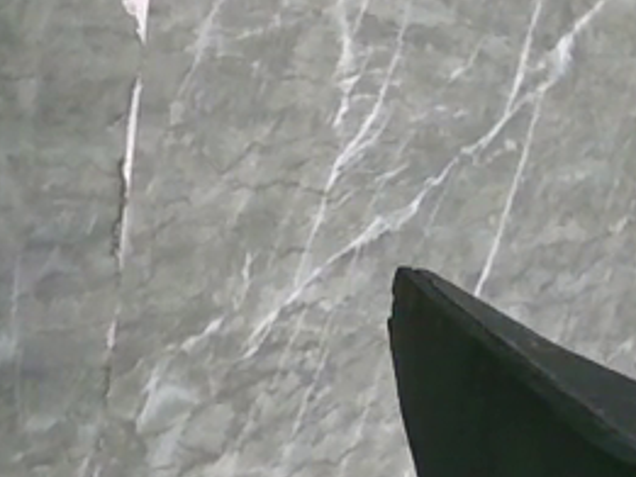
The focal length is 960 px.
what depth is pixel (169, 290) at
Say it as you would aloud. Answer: thirty-one centimetres
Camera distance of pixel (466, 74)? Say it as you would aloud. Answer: forty-one centimetres
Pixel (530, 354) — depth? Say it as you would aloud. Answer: eleven centimetres
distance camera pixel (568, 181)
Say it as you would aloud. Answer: forty-seven centimetres
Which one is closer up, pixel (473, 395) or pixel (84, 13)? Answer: pixel (473, 395)
